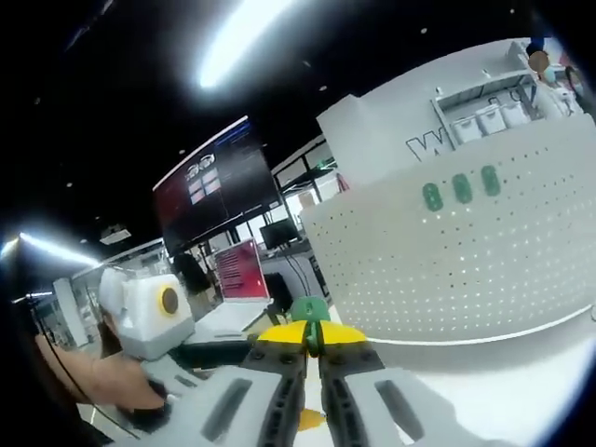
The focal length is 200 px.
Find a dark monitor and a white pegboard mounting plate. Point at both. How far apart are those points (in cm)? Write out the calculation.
Dark monitor: at (277, 233), depth ~ 309.6 cm
White pegboard mounting plate: at (419, 298), depth ~ 32.3 cm
Difference in the image plane ~ 72.9 cm
Depth difference = 309.6 - 32.3 = 277.3 cm
Total distance = sqrt(difference in the image plane**2 + depth difference**2) = sqrt(72.9**2 + 277.3**2) = 286.7 cm
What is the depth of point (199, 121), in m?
2.061
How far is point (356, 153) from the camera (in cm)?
270.8
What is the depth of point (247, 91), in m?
1.968
